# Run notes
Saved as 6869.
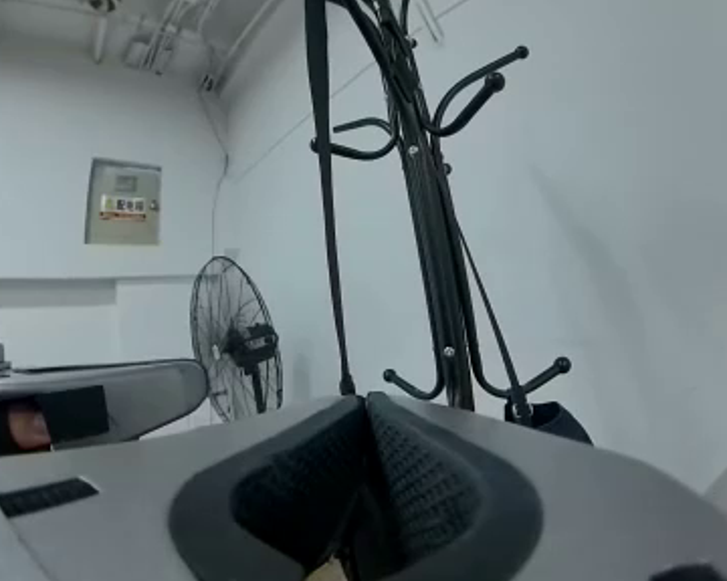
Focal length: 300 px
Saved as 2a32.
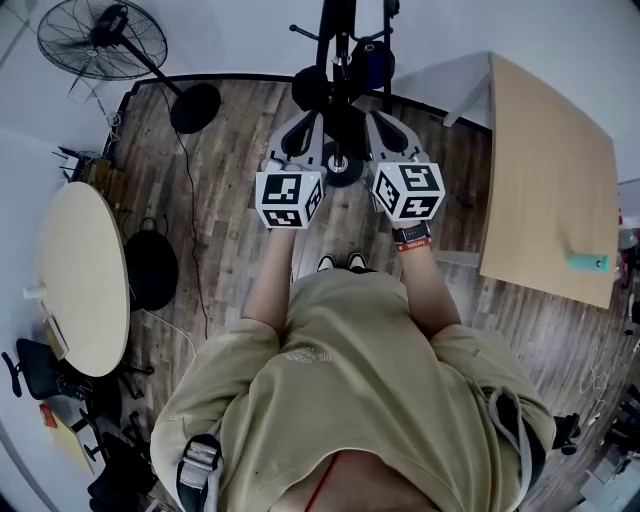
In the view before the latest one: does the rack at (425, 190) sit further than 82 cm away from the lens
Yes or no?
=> no
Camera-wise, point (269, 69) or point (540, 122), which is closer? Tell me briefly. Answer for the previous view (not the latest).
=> Point (540, 122), it seems.
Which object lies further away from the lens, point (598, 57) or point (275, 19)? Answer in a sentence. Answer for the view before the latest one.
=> That would be point (275, 19).
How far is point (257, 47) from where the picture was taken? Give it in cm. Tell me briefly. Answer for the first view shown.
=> Maybe 175.2 cm.
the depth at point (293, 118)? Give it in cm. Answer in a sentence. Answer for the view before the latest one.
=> I'd estimate 153.2 cm.
